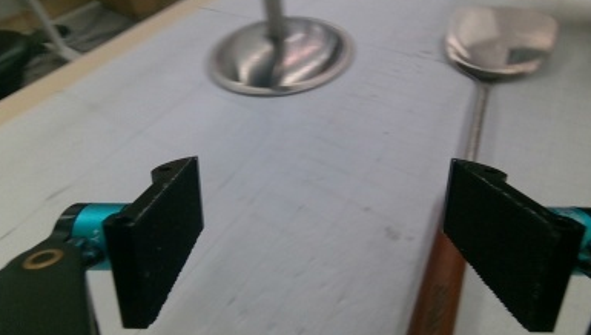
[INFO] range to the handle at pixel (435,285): 16.2cm
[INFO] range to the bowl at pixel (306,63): 31.1cm
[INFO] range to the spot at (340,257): 18.7cm
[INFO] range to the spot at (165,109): 29.1cm
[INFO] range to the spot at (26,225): 21.9cm
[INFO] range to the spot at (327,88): 29.3cm
